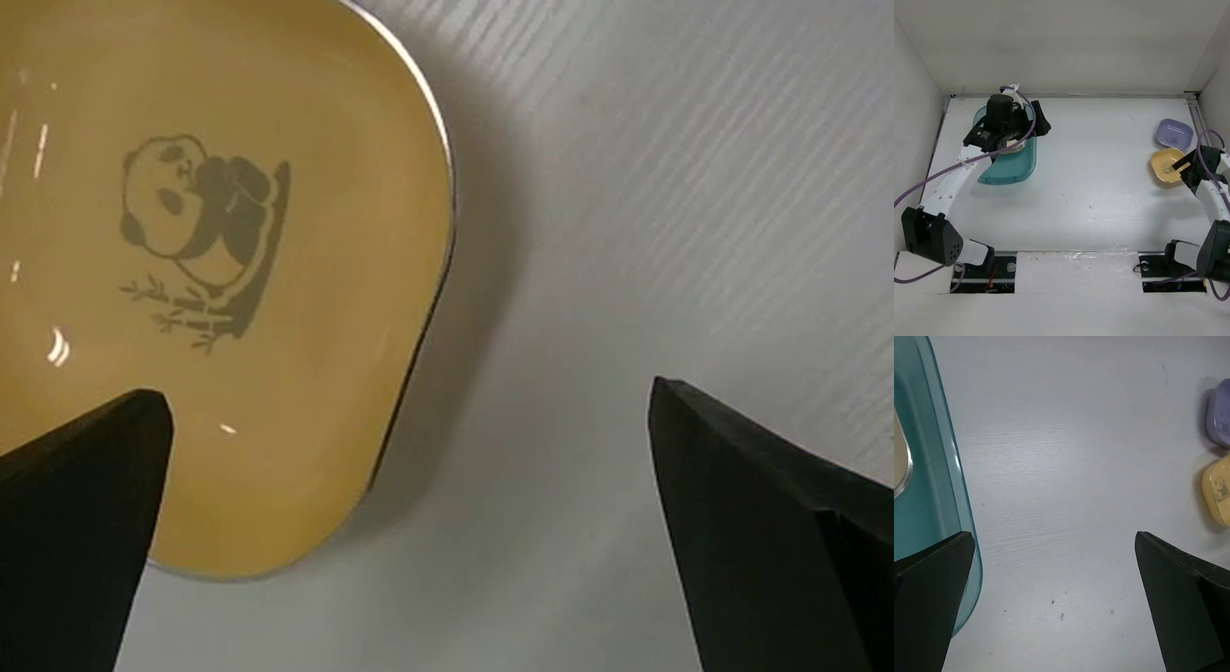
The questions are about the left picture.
Tell me if the yellow plate at (x=24, y=201) is further right than the fingers. Write 1 for yes and 0 for no.
0
Along the direction of approach, how far does the yellow plate at (x=24, y=201) lie ahead of the tips? (in centimetres) Number only.
8.7
